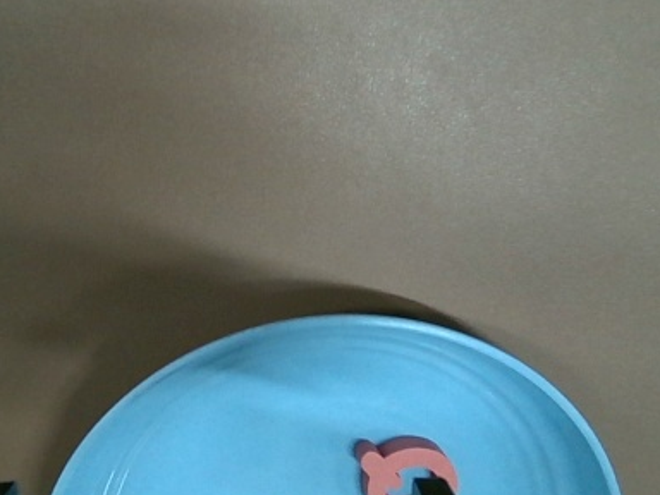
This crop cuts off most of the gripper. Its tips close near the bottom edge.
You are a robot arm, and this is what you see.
Prompt: What distance lies between the blue plate at 236,440 and the tips of the gripper in mm?
Response: Close to 63 millimetres.

